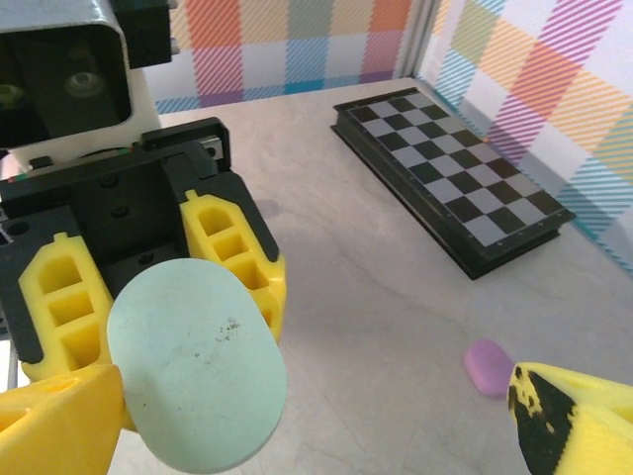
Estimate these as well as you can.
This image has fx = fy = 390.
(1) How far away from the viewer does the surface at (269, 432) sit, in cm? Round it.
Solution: Approximately 10 cm.
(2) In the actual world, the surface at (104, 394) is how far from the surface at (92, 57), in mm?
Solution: The distance is about 80 mm.
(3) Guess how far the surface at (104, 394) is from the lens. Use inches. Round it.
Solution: 3 in or so.
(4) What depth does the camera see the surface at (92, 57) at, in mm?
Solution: Close to 95 mm.
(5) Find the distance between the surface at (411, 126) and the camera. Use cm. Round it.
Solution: Approximately 63 cm.
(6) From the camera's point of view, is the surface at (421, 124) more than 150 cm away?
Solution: no
